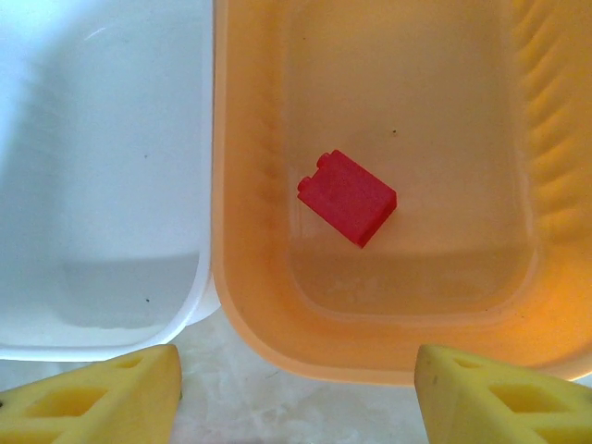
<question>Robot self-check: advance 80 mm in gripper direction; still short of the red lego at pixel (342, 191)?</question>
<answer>yes</answer>
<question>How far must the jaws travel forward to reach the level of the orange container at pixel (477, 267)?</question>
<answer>around 91 mm</answer>
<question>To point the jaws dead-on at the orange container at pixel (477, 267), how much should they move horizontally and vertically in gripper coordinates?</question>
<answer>right 94 mm; down 29 mm</answer>
